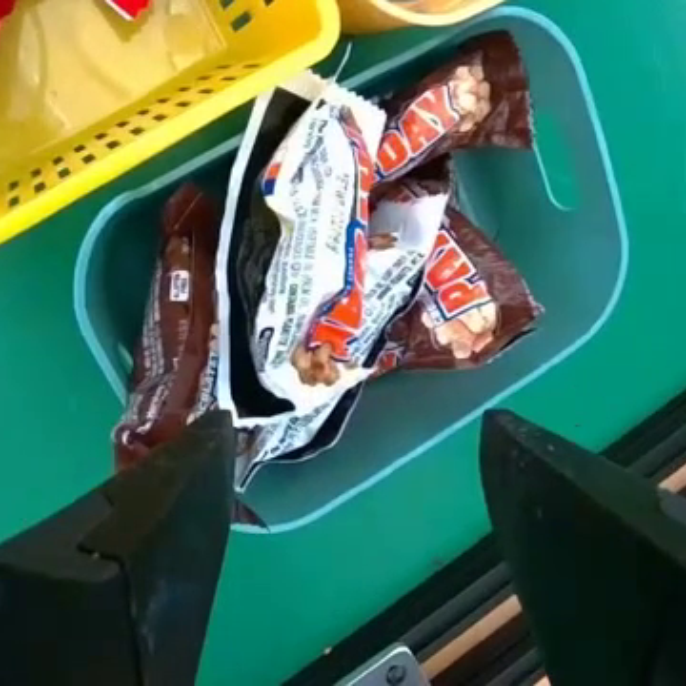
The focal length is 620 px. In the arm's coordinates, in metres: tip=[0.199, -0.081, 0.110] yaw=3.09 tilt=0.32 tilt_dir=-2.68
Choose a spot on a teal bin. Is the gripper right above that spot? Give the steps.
Teal bin: pixel (559, 181)
Spot straight below the gripper: (297, 387)
Offset right in the picture ≈ 0.100 m
Offset up in the picture ≈ 0.050 m
Picture right, in the arm's axes = (cos(yaw), sin(yaw)) = (cos(3.09), sin(3.09)) = (-0.999, 0.052)
Picture up, in the arm's axes = (-sin(yaw), cos(yaw)) = (-0.052, -0.999)
Move = offset right × picture right + offset up × picture up = 0.100 × (-0.999, 0.052) + 0.050 × (-0.052, -0.999) = (-0.103, -0.045) m
Target = tip + move = (0.199, -0.081) + (-0.103, -0.045) = (0.096, -0.126) m
Distance to move = √((-0.103)² + (-0.045)²) = 0.112 m
Lined up (within 0.02 m)? 0.112 ≥ 0.02, so no
